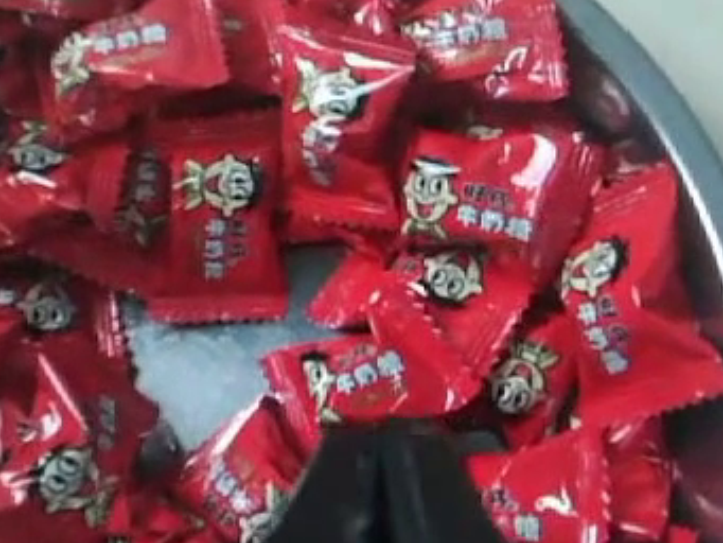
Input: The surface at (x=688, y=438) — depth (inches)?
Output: About 7.5 in.
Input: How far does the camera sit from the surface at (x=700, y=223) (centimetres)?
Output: About 18.3 cm.
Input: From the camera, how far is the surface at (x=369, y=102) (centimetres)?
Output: About 19.5 cm.
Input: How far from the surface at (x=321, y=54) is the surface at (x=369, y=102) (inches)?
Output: About 0.6 in.
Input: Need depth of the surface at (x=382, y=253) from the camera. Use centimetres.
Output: About 21.1 cm.
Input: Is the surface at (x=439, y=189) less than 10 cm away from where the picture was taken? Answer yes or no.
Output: No.
